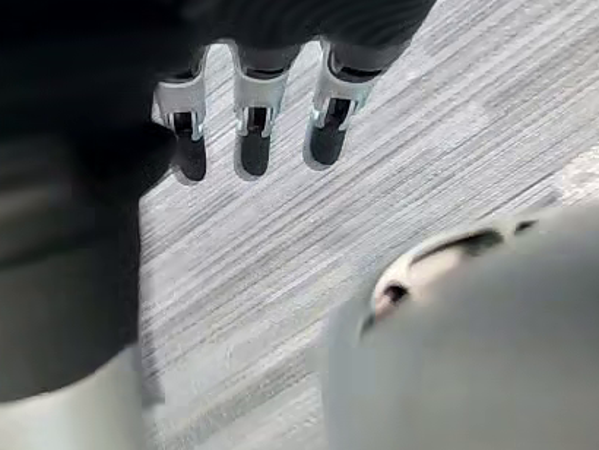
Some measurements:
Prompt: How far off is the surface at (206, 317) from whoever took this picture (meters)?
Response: 0.613 m

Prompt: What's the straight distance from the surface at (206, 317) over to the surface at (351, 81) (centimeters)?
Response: 54.3 cm

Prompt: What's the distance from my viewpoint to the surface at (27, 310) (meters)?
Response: 0.058 m

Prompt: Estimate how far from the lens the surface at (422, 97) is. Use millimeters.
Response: 597 mm

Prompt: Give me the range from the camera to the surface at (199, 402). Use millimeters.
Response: 602 mm

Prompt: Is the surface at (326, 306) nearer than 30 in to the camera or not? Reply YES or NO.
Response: YES

